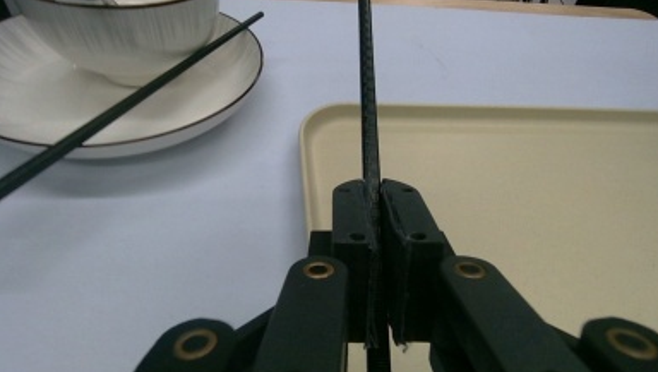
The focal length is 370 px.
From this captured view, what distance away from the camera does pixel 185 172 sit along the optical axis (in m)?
0.219

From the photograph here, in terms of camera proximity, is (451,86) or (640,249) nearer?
(640,249)

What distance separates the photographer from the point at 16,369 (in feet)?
0.464

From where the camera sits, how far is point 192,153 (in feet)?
0.754

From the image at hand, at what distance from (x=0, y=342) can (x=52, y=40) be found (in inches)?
6.30

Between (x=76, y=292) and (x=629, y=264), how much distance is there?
0.280 m

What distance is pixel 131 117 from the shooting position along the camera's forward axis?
240 mm

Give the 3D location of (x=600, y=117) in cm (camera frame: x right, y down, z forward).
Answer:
(21.6, -5.4, 29.0)

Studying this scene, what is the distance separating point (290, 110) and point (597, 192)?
0.214 metres

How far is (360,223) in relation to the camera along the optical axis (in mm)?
78

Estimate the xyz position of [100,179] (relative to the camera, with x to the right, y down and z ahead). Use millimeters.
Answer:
(-128, -4, 209)

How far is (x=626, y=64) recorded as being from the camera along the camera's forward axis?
37.9 centimetres

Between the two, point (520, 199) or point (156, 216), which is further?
point (520, 199)

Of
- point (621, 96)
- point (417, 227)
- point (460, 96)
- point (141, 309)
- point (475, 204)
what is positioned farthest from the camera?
point (621, 96)

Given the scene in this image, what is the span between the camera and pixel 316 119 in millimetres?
249

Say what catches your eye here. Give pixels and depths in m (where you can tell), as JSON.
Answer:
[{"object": "bowl", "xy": [117, 24], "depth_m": 0.201}, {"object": "held chopstick", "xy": [367, 88]}]

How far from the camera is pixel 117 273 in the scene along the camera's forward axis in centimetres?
17.2

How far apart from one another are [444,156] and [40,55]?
0.292 meters
